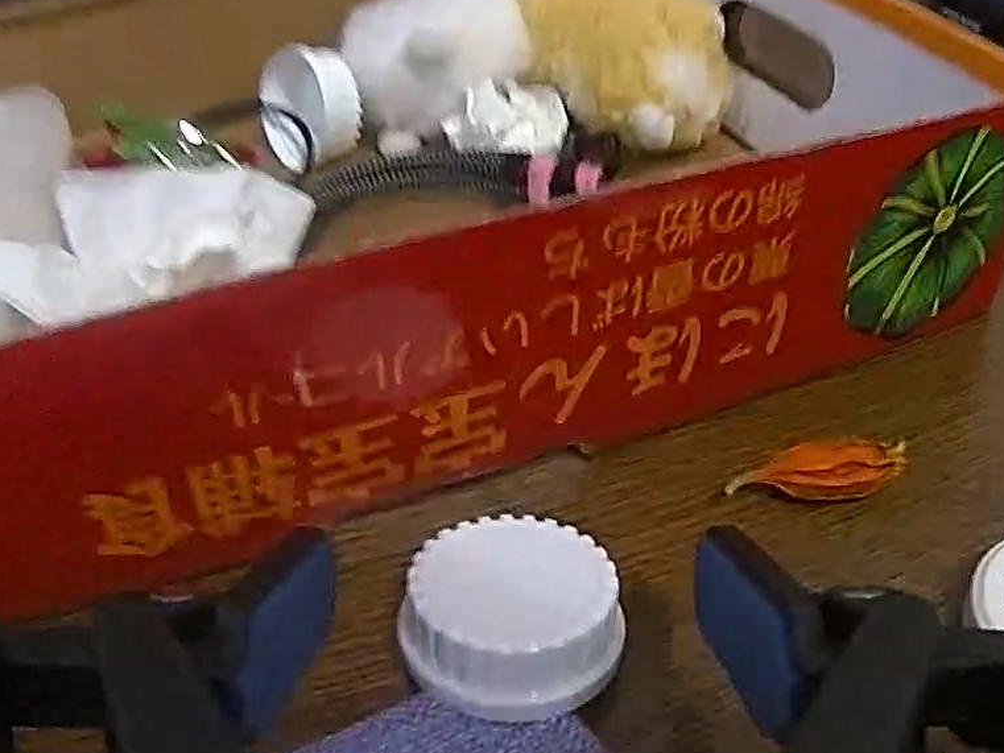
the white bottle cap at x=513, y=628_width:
38 mm
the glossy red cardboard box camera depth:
157 mm
